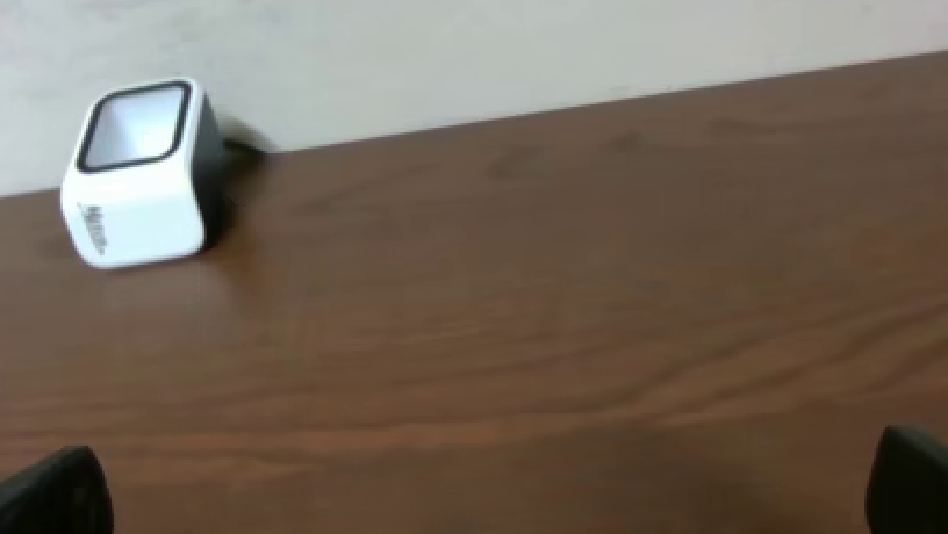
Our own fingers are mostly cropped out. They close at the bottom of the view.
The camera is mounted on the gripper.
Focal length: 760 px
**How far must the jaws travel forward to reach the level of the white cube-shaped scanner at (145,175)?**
Looks like 36.9cm.

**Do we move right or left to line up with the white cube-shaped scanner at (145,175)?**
Left, as far as I can tell.

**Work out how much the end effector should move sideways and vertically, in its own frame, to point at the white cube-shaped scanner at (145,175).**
It's 20.7cm to the left and 9.1cm down.

